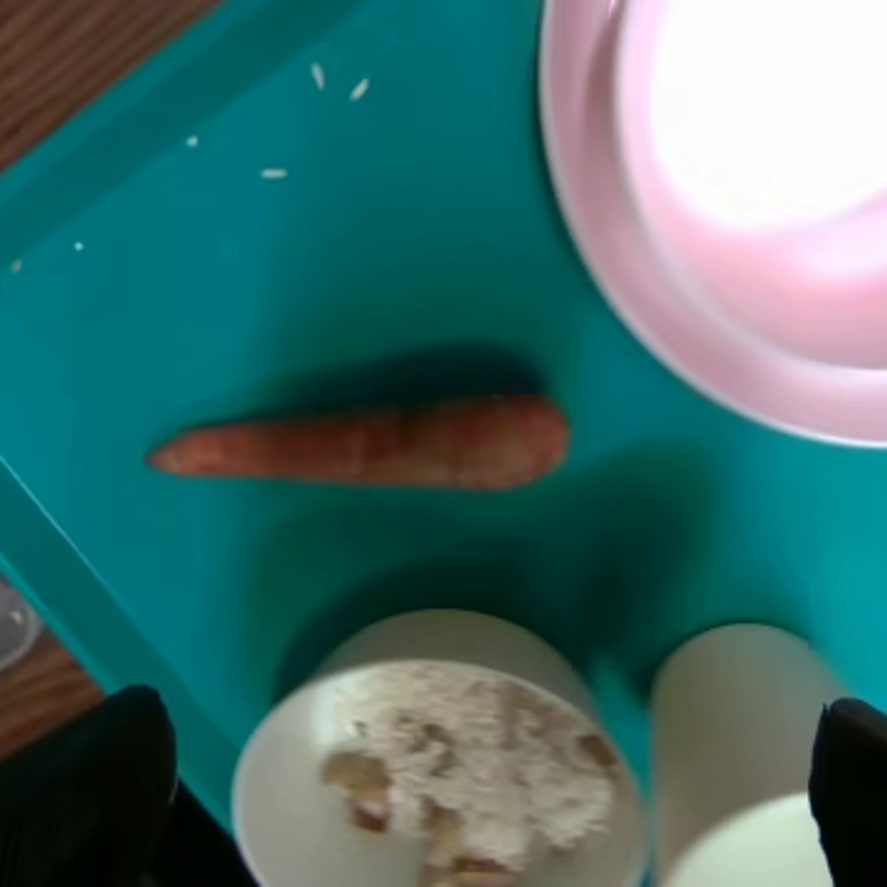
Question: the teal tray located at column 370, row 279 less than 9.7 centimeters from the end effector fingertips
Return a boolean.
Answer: False

